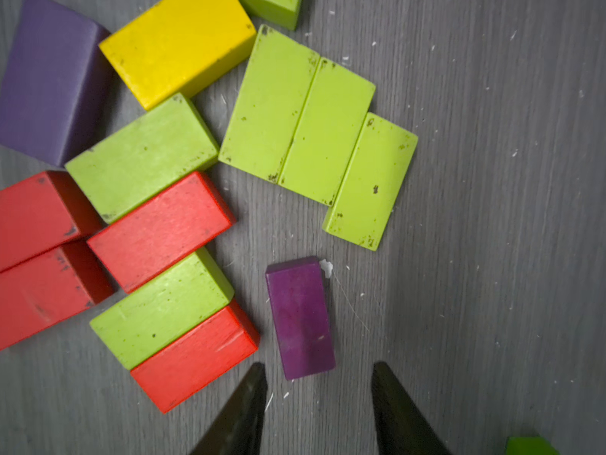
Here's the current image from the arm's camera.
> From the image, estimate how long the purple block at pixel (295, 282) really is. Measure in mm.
59
